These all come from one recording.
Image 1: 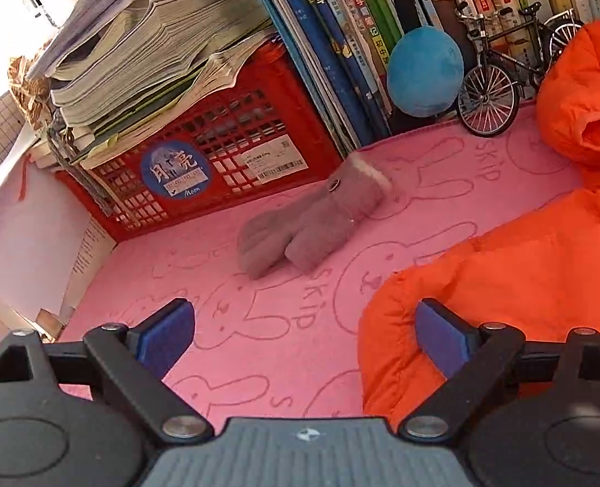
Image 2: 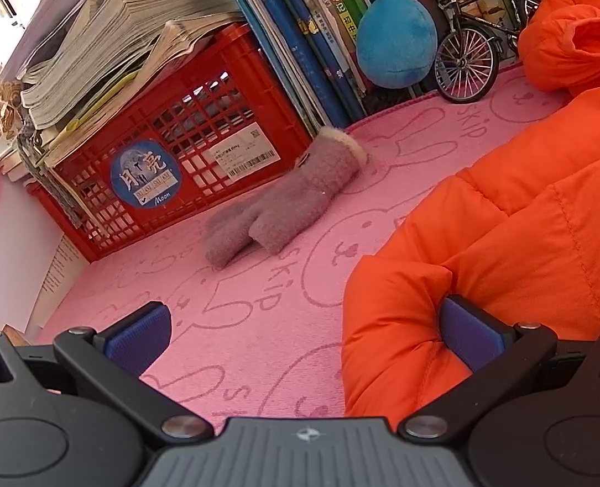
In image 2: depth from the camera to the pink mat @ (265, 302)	9.3in.
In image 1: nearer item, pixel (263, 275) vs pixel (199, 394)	Pixel (199, 394).
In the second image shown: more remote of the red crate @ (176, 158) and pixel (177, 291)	The red crate @ (176, 158).
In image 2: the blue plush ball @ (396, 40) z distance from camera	10.8in.
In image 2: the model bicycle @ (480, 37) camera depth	10.6in.
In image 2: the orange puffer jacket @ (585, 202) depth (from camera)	4.4in.
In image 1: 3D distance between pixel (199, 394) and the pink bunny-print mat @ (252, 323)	2.7in.
